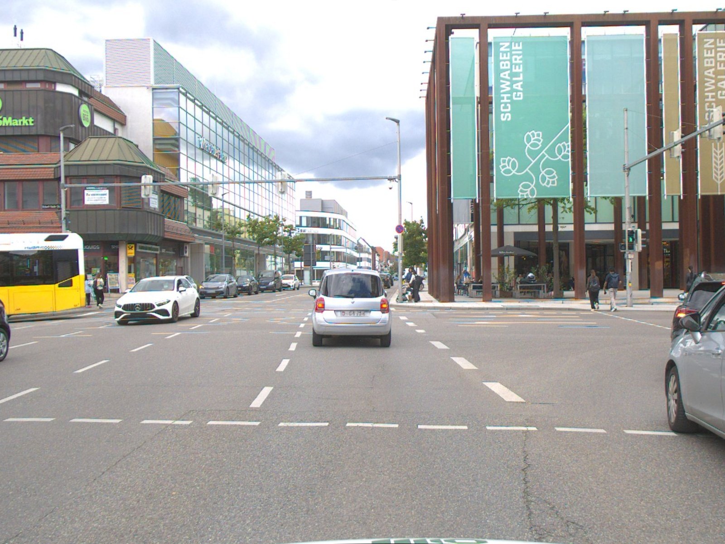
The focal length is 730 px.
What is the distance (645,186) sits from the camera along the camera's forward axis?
3396cm

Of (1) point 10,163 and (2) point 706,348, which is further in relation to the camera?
(1) point 10,163

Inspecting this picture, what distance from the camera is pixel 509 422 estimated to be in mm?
7471

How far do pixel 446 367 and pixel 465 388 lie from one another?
2076 millimetres

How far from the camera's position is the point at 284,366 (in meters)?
11.8

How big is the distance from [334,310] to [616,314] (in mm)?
15037

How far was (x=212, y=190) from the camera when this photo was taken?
3560 cm

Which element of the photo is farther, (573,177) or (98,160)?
(98,160)

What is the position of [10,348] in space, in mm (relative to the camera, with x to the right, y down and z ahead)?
(-6371, 1315, 13538)

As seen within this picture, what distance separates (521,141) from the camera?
34244 millimetres

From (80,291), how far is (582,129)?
2612 centimetres

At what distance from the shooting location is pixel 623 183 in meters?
34.0

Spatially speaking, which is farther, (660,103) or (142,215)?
(142,215)

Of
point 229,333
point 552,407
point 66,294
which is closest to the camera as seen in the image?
point 552,407

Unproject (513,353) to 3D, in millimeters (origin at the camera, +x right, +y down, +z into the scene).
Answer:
(2904, 1491, 14010)

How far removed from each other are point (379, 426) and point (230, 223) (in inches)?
2379

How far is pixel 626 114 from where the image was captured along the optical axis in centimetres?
3107

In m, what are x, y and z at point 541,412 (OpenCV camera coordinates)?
(1.97, 1.48, 7.98)

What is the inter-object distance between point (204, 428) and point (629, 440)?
13.2ft

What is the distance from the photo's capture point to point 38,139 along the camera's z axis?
49.3 m

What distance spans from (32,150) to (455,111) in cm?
3022

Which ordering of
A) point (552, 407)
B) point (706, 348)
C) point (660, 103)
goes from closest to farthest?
1. point (706, 348)
2. point (552, 407)
3. point (660, 103)

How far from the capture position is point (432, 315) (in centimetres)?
2578
